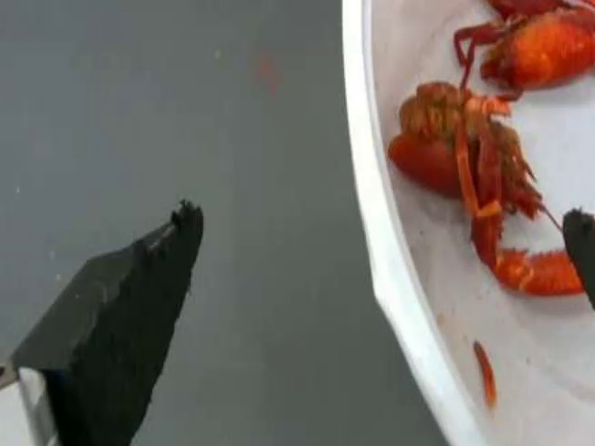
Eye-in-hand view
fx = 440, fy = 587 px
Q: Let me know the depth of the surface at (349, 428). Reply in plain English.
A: The depth of the surface at (349, 428) is 6.5 in.
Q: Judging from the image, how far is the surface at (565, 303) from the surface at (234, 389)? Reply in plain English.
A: Measured in 3D, the distance from the surface at (565, 303) to the surface at (234, 389) is 5.3 in.
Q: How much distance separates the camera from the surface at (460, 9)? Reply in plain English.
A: Measured from the camera, the surface at (460, 9) is 7.8 in away.
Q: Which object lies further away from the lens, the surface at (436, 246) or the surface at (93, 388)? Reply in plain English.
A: Measured from the camera, the farther of the surface at (436, 246) and the surface at (93, 388) is the surface at (436, 246).
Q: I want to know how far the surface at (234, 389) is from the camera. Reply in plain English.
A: The range from the camera to the surface at (234, 389) is 6.7 in.
